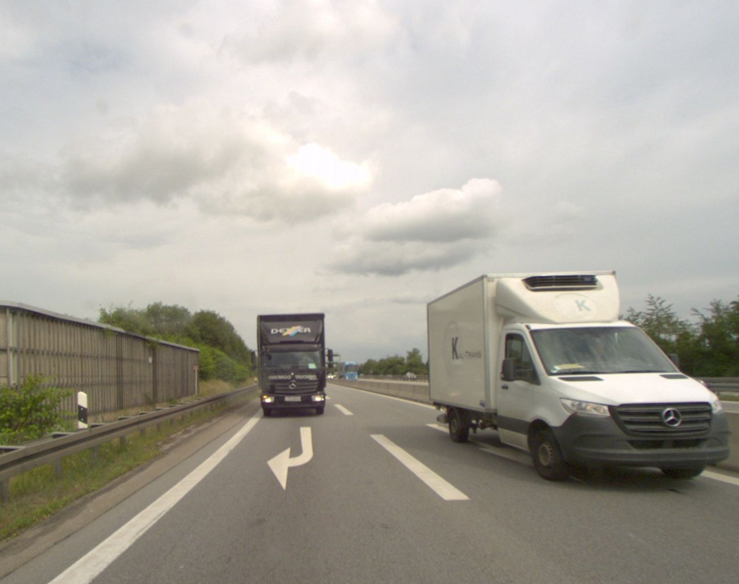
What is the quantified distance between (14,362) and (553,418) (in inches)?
381

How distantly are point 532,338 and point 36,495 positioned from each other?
8.43 m

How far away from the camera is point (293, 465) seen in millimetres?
8214

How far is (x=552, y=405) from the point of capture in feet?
24.7

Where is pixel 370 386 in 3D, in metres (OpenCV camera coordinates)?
(-0.05, 7.95, 40.34)

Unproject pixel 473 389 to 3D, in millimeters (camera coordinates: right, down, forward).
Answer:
(1873, 1828, 9199)

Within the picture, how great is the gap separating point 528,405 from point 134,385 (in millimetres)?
12611

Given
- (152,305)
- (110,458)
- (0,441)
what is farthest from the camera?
(152,305)

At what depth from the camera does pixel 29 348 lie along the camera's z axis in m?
8.92

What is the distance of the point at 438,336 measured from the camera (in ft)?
36.2

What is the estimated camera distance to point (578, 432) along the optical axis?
24.4 feet

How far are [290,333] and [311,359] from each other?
1525 mm

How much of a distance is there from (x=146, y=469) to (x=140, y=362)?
897cm

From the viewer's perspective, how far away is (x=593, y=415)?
749 cm

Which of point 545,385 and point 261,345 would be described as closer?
point 545,385

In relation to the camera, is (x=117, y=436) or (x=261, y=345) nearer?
(x=117, y=436)

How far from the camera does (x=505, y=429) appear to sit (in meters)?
7.76

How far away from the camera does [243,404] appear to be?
24401 millimetres

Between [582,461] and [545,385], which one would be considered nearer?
[545,385]

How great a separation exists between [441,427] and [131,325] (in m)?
10.1

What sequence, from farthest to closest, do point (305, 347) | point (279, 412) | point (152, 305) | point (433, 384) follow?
1. point (152, 305)
2. point (279, 412)
3. point (305, 347)
4. point (433, 384)

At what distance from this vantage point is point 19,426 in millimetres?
7704

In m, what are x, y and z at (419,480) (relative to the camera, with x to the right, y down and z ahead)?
(0.75, 2.83, 7.13)
